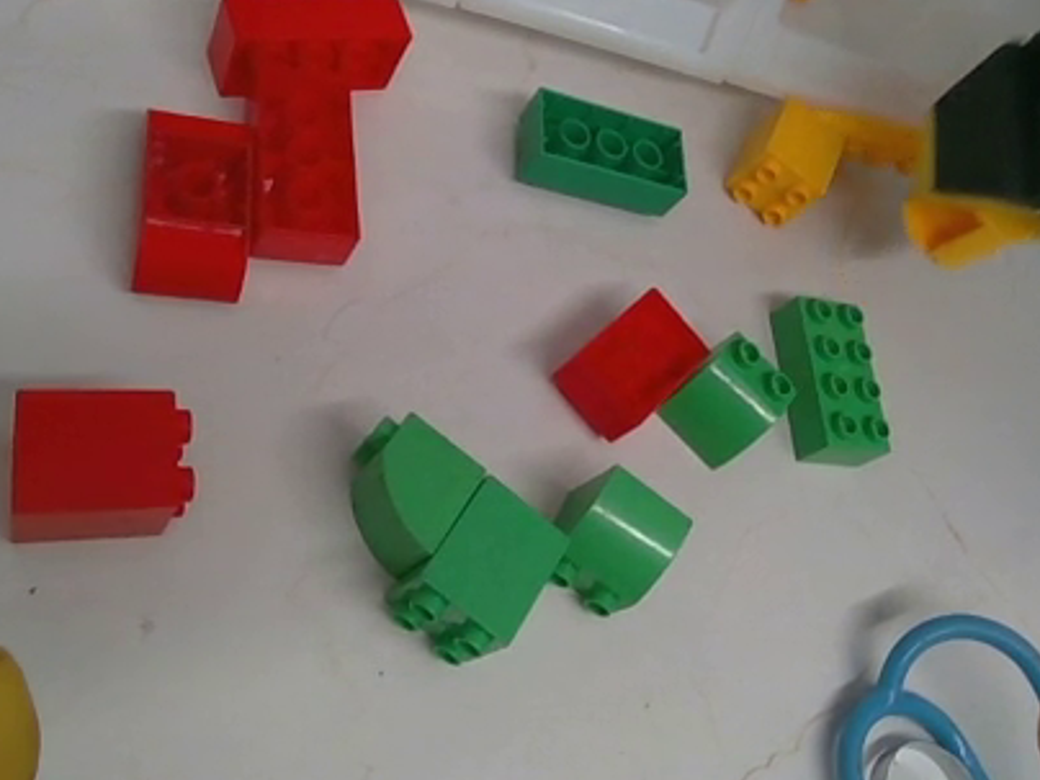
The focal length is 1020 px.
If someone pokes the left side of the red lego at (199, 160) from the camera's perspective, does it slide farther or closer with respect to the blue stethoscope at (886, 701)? closer
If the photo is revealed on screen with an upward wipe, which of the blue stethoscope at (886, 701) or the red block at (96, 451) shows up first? the blue stethoscope
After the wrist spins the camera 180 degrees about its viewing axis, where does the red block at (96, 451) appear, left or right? right
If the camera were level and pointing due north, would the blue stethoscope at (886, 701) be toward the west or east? east
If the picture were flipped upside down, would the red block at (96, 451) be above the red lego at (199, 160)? yes
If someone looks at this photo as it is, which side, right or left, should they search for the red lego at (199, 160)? left
